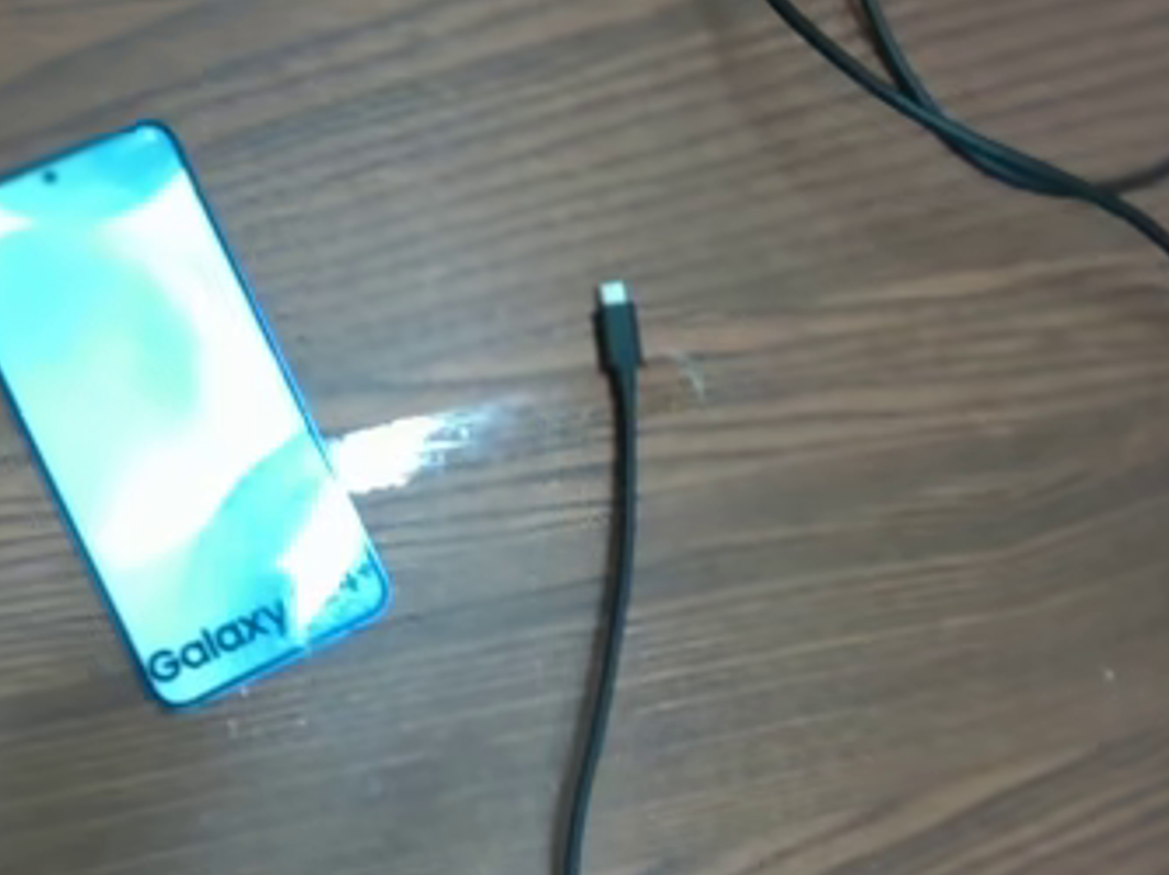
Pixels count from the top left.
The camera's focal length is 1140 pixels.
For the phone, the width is 74 millimetres.
